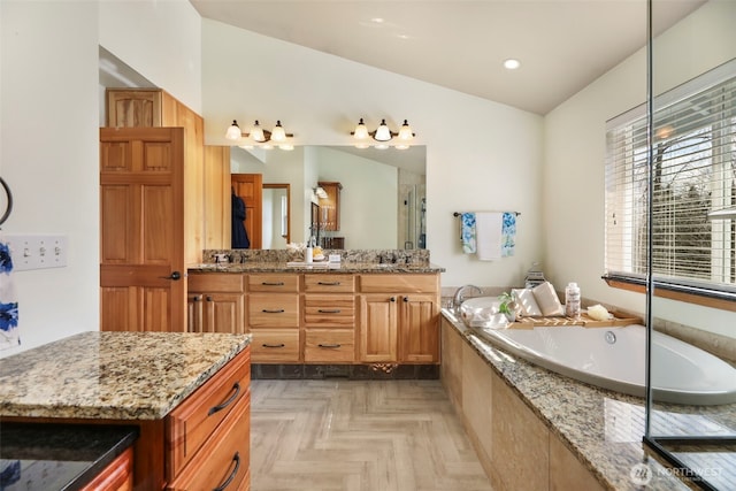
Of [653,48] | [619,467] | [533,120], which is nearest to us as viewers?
[619,467]

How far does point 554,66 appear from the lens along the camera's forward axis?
7.82ft

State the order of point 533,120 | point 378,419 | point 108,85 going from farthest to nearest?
point 533,120
point 108,85
point 378,419

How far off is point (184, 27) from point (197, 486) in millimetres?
3344

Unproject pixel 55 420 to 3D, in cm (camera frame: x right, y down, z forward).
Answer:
(-62, 35, 67)

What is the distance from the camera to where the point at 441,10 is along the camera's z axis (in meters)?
2.17

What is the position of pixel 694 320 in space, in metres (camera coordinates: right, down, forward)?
(1.16, 0.27, 1.20)

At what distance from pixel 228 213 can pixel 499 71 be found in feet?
8.55

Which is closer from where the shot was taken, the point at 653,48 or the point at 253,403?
the point at 653,48

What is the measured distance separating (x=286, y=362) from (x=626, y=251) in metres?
2.52

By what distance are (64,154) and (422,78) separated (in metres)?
2.73

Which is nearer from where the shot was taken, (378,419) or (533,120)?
(378,419)

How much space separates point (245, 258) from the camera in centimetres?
317

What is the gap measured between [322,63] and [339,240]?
5.32 ft

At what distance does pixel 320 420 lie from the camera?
2.09 metres

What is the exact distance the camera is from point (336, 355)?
2631 millimetres

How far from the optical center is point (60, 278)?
104 cm

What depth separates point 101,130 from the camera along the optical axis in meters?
2.42

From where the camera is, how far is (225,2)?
2.72 meters

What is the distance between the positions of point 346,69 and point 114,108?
1888 millimetres

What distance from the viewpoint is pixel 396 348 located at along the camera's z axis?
2.64 m

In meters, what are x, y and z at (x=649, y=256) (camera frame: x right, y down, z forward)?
(0.87, 0.04, 1.04)

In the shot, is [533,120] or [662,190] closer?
[662,190]
